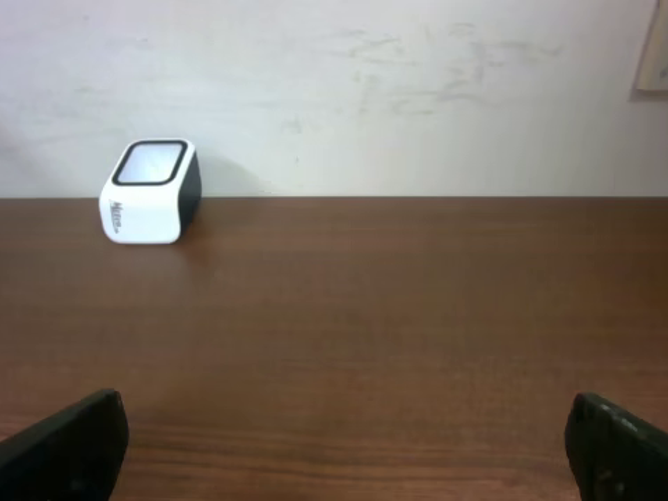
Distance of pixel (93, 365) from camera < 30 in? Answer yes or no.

yes

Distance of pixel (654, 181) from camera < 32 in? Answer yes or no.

yes

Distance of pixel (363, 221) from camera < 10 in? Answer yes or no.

no

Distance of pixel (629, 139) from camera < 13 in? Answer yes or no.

no

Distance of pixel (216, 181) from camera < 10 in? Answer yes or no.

no

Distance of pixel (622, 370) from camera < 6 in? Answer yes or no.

no

